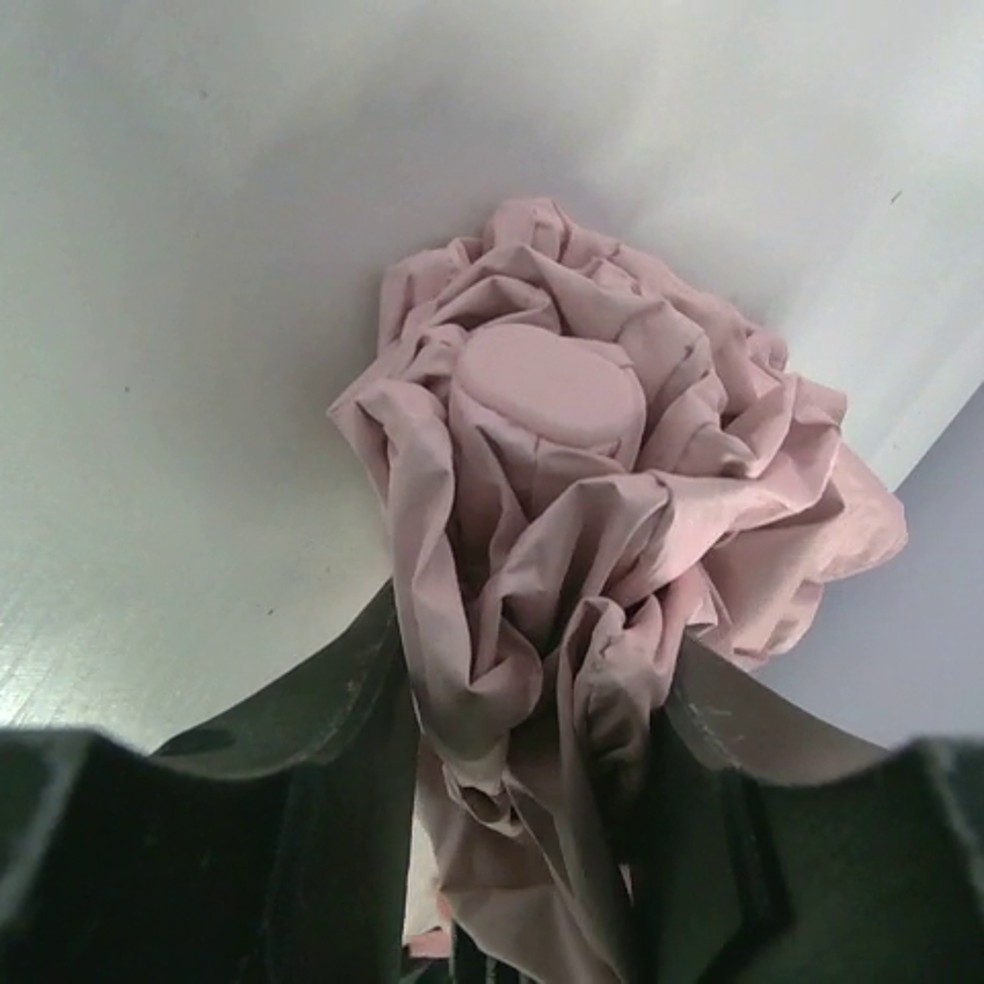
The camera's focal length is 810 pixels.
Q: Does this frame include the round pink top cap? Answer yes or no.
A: yes
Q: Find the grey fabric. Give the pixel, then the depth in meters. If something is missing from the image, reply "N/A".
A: N/A
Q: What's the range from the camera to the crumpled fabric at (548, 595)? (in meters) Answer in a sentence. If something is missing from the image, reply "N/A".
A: Measured from the camera, the crumpled fabric at (548, 595) is 0.107 m away.
